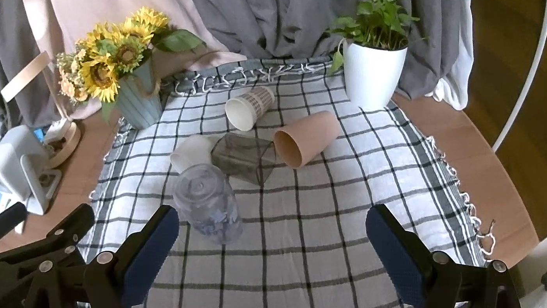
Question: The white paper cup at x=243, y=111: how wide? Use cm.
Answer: 5.9 cm.

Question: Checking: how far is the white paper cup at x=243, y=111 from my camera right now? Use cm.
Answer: 46.4 cm.

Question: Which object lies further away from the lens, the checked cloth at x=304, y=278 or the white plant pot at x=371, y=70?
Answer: The white plant pot.

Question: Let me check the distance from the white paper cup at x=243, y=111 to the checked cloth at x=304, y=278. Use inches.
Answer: 12.5 in.

